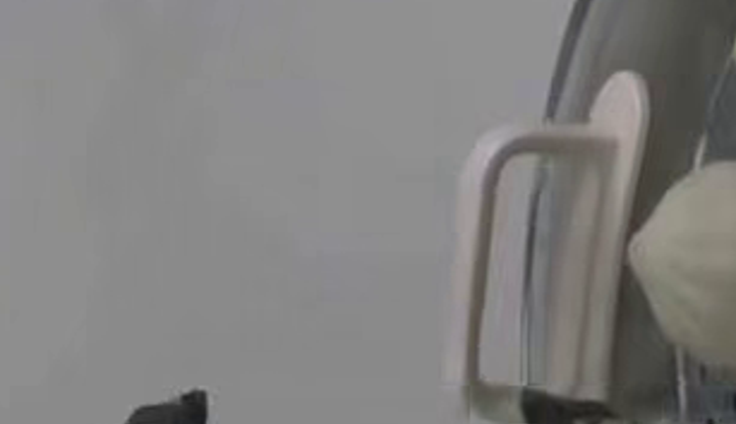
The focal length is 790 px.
Q1. Using depth, how far is the point at [387, 212] from the point at [557, 118]? Roughly is fine.
A1. 22 cm

Q2. Estimate the distance between the camera and the handle located at [545, 267]. Roughly is fine.
A2. 36 cm

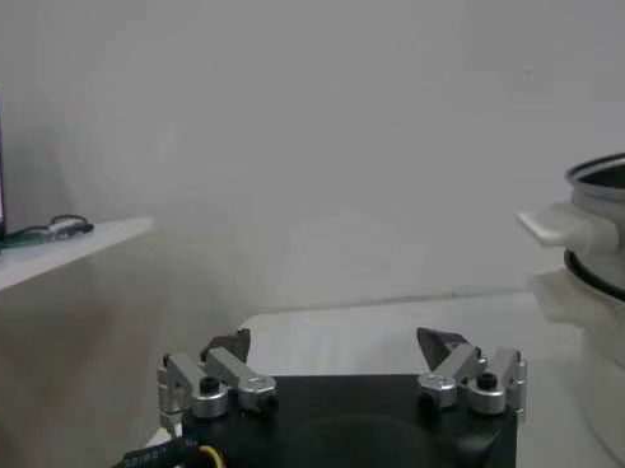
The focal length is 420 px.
Q3. Using depth, how far is the point at [51, 303] from the point at [517, 54]? Roughly is fine.
A3. 94 cm

Q4. Estimate the distance between the camera and the point at [607, 159]. Roughly is fine.
A4. 39 cm

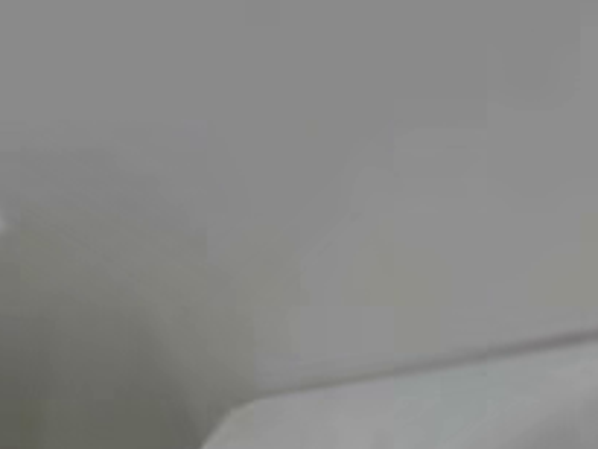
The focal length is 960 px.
Q5. Using depth, how far is the point at [587, 333] from the point at [21, 383]? Roughly is fine.
A5. 48 cm

Q6. Estimate the distance between the camera and the point at [13, 284]. Roughly is fine.
A6. 83 cm

